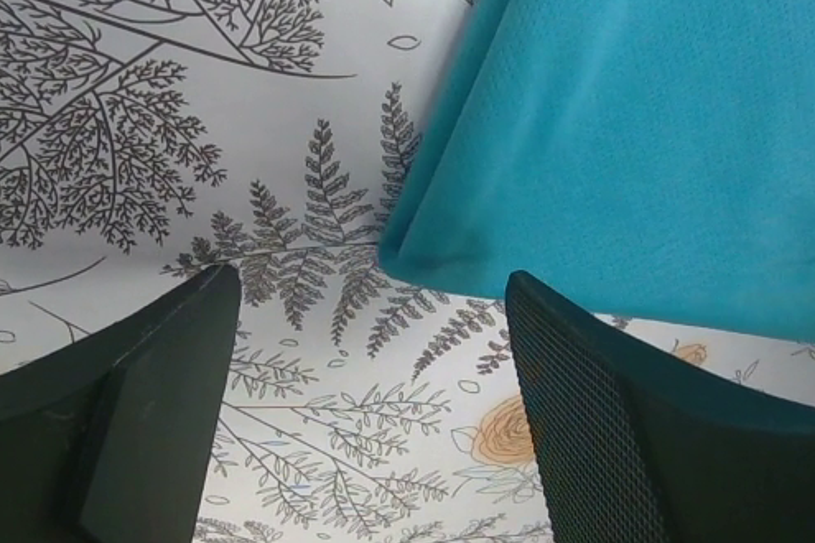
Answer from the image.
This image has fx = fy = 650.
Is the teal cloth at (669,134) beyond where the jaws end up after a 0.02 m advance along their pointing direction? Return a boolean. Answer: true
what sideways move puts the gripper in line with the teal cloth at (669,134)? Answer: right by 0.073 m
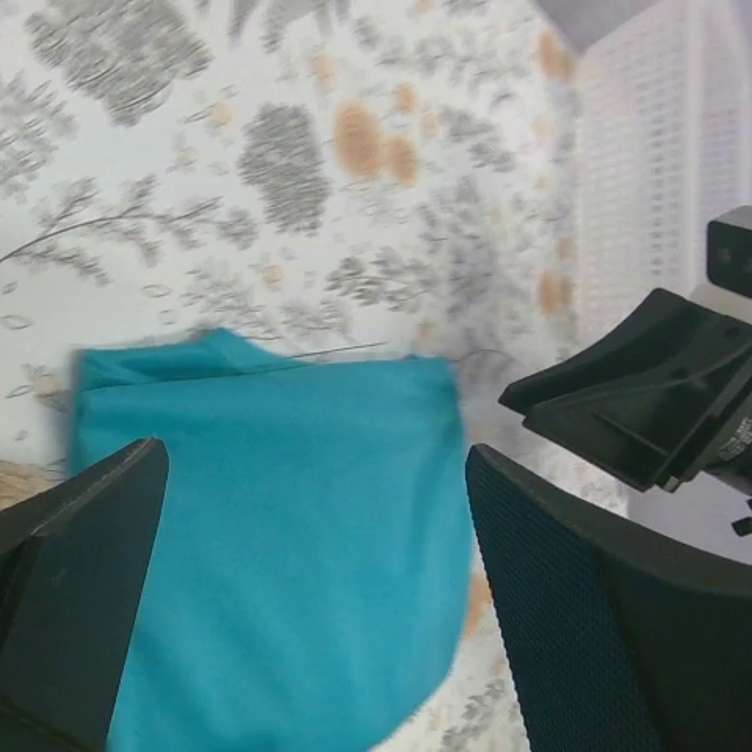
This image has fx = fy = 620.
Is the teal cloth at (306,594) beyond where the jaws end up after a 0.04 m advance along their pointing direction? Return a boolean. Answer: false
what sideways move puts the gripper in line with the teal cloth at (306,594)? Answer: left by 0.003 m
